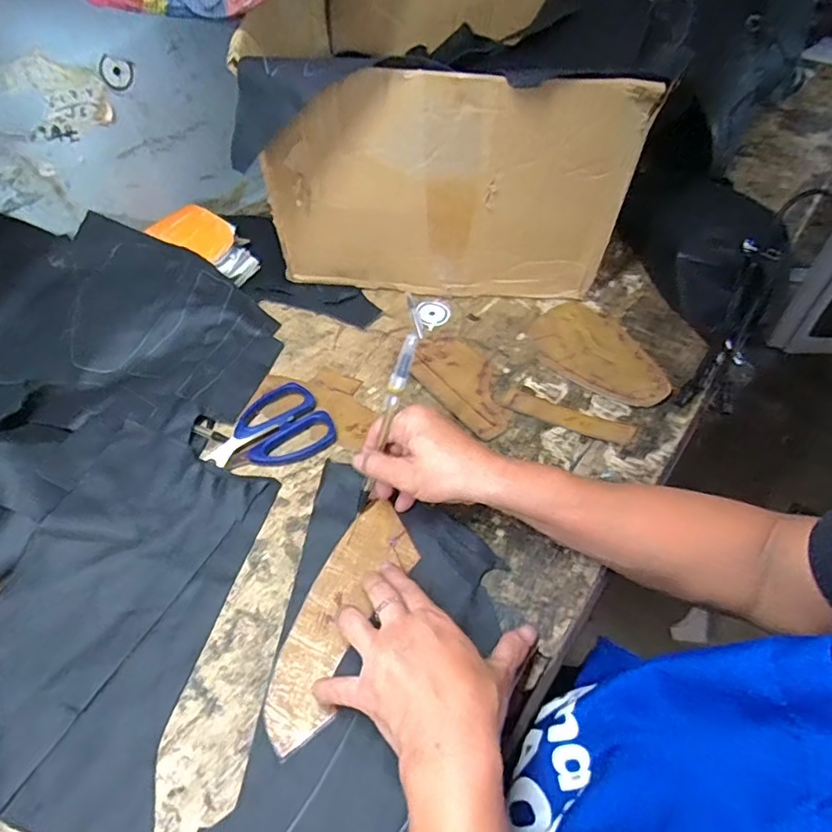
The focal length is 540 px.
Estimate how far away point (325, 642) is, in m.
0.388
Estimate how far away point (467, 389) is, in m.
0.532
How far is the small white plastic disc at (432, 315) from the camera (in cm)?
60.6
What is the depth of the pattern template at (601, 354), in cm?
56.0
